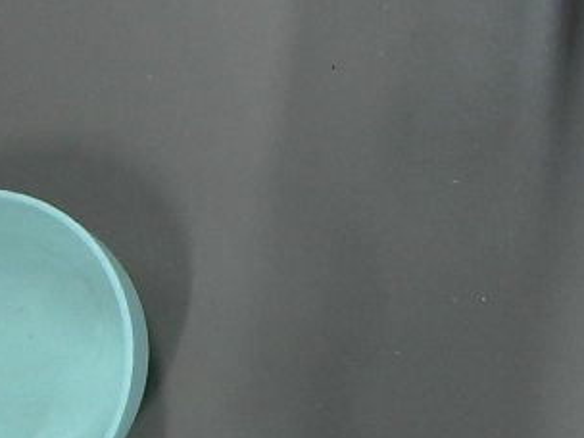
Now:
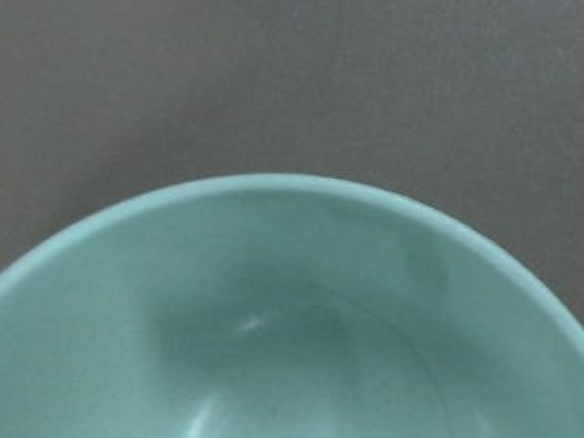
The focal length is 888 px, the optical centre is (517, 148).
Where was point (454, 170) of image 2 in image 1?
[136, 197]
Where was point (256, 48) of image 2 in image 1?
[47, 128]
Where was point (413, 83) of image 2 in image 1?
[122, 151]
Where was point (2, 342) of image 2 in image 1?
out of view
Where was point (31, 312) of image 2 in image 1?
out of view
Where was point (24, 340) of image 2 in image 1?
out of view
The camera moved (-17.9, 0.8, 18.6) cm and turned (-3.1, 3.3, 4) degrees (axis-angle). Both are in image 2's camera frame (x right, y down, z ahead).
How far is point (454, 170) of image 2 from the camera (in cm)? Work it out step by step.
Match in image 1: (136, 197)
Lens distortion: small
With the camera's turn undone = (136, 197) rotated by (3.1, -3.3, -4) degrees = (78, 179)
Parallax in x = 78 - 454 = -376 px
Pixels from centre = 78 - 517 = -439 px
Depth = (focal length * move right - pixels from centre * move ahead) / parallax = (888 * (-17.9) - (-439) * 18.6) / (-376) = (-15895.2 - (-8165.4)) / (-376) = -7729.8 / (-376) = 20.6 cm
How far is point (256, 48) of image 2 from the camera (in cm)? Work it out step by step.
Match in image 1: (47, 128)
Lens distortion: small
With the camera's turn undone = (47, 128) rotated by (3.1, -3.3, -4) degrees = (-23, 114)
Parallax in x = -23 - 256 = -279 px
Pixels from centre = -23 - 517 = -540 px
Depth = (focal length * move right - pixels from centre * move ahead) / parallax = (888 * (-17.9) - (-540) * 18.6) / (-279) = (-15895.2 - (-10044)) / (-279) = -5851.2 / (-279) = 21.0 cm
